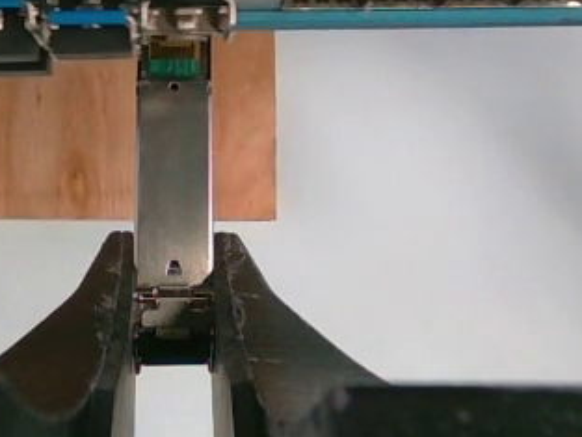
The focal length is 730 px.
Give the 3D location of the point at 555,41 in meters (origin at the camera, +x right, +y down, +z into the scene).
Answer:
(0.155, -0.105, 0.448)

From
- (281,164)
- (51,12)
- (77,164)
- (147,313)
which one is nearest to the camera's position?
(51,12)

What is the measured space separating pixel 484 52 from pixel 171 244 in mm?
352

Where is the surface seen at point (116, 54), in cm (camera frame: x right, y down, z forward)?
(-2.6, -2.4, 10.5)

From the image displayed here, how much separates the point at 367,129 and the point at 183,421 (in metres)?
0.192

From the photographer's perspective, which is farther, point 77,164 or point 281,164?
point 281,164

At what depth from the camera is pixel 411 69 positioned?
0.427 metres

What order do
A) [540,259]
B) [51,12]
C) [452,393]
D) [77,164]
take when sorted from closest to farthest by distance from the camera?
1. [452,393]
2. [51,12]
3. [77,164]
4. [540,259]

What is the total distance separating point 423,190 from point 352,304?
0.076 metres

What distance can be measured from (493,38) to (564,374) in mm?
198

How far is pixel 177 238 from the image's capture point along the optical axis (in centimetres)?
12.8

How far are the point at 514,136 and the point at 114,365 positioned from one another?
15.53 inches

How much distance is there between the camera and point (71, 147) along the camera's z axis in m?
0.374

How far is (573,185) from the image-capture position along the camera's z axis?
0.450 m

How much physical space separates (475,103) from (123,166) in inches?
8.14

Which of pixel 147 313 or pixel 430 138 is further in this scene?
pixel 430 138

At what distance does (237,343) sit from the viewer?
0.090 m

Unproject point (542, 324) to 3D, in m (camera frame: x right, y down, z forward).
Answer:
(0.142, 0.060, 0.446)

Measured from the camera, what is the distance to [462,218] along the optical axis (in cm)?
43.5

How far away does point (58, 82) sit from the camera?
0.372 metres

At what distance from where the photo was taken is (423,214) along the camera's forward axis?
429mm

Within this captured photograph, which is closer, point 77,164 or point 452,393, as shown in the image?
point 452,393

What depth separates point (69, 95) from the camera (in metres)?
0.373
